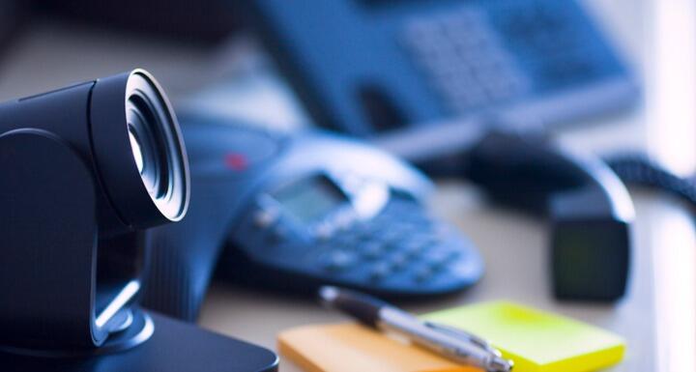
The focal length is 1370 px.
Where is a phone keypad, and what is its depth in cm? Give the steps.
Location: (393, 248)
Edge pixels: (318, 256), (467, 246)
Apparent span = sqrt((467 - 318)^2 + (256 - 246)^2) = 149 px
Physical span ≈ 9.7 cm
Distance = focal length * physical span / apparent span = 1370 * 9.7 / 149 = 89.2 cm
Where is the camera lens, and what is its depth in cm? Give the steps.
Location: (140, 151)
Edge pixels: (121, 75), (158, 224)
Apparent span = sqrt((158 - 121)^2 + (224 - 75)^2) = 154 px
Physical span ≈ 7.7 cm
Distance = focal length * physical span / apparent span = 1370 * 7.7 / 154 = 68.5 cm
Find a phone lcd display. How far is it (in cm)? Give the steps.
Location: (310, 199)
Edge pixels: (275, 199), (345, 196)
Apparent span = sqrt((345 - 275)^2 + (199 - 196)^2) = 70 px
Physical span ≈ 4.8 cm
Distance = focal length * physical span / apparent span = 1370 * 4.8 / 70 = 93.9 cm
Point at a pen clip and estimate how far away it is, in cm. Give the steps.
Location: (464, 337)
Edge pixels: (425, 322), (501, 354)
Apparent span = sqrt((501 - 425)^2 + (354 - 322)^2) = 82 px
Physical span ≈ 4.5 cm
Distance = focal length * physical span / apparent span = 1370 * 4.5 / 82 = 75.2 cm
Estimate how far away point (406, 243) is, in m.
0.90
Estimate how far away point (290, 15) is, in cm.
117.7
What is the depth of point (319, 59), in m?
1.18
